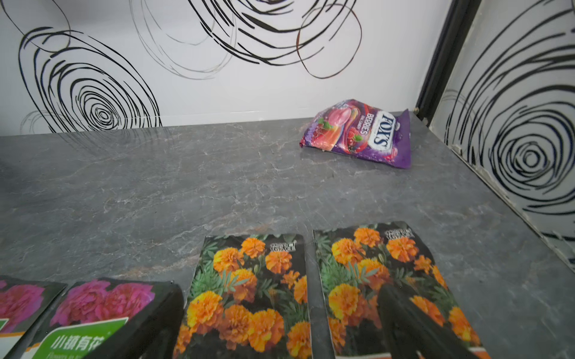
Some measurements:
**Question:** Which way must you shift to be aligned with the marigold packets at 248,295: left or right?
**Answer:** left

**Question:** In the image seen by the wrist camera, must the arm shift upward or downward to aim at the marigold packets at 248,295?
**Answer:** down

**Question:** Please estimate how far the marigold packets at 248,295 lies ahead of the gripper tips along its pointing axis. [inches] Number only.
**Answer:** 2.3

